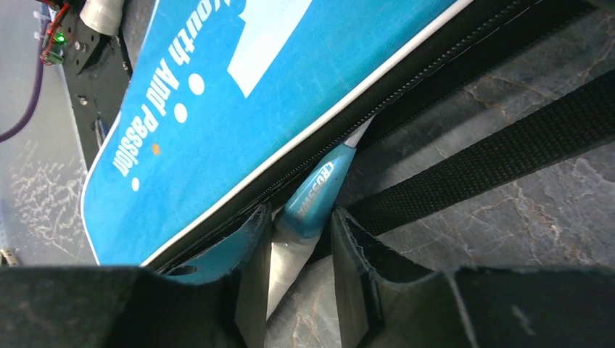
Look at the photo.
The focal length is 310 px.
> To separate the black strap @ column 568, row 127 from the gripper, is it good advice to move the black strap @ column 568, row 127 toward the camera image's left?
No
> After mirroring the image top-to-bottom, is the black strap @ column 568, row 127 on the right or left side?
Right
